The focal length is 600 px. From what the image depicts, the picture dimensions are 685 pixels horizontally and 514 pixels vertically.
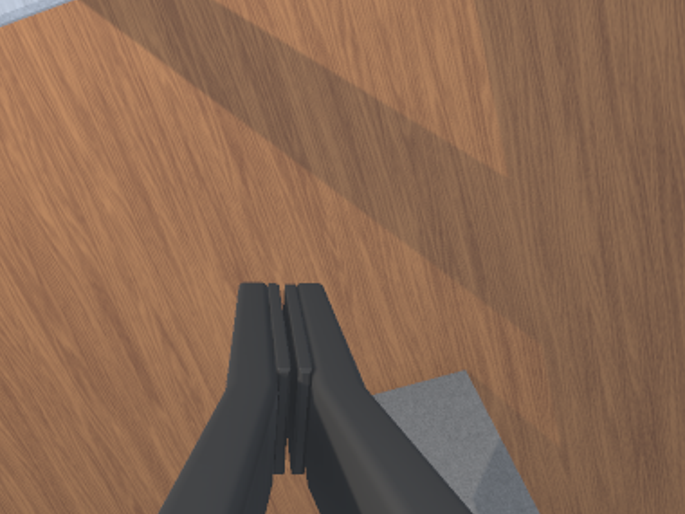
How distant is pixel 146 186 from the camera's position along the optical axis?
112.0 centimetres

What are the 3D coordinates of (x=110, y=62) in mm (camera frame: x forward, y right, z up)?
(1000, -416, 349)

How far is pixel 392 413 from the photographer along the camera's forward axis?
4.477 feet

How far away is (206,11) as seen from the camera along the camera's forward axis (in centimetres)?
98.6

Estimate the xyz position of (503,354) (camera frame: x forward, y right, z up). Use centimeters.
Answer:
(142.3, 34.7, -20.8)

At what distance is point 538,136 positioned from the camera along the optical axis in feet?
3.898

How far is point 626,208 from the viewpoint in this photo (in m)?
1.289

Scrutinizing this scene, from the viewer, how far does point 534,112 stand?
116.4cm

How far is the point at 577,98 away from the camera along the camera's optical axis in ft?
3.817

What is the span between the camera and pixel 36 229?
1128mm

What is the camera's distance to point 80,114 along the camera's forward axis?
1.035 meters
